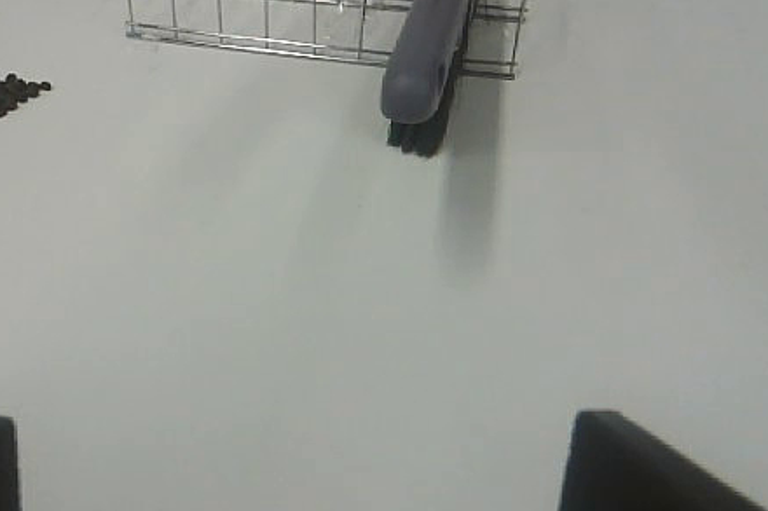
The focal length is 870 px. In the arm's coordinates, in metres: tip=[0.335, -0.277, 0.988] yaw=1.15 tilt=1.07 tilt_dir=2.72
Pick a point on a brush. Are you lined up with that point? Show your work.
Brush: at (435, 14)
Spot straight below the gripper: below the picture
Gap right in the picture: about 0.091 m
Gap up in the picture: about 0.360 m
Picture right, in the arm's axes = (cos(yaw), sin(yaw)) = (cos(1.15), sin(1.15)) = (0.408, 0.913)
Picture up, in the arm's axes = (-sin(yaw), cos(yaw)) = (-0.913, 0.408)
Move = gap right * picture right + gap up * picture up = 0.091 * (0.408, 0.913) + 0.360 * (-0.913, 0.408) = (-0.292, 0.230) m
Goal = tip + move = (0.335, -0.277) + (-0.292, 0.230) = (0.043, -0.047) m
Distance to move = sqrt((-0.292)^2 + 0.230^2) = 0.372 m
Lined up (within 0.02 m)? 0.372 >= 0.02, so no
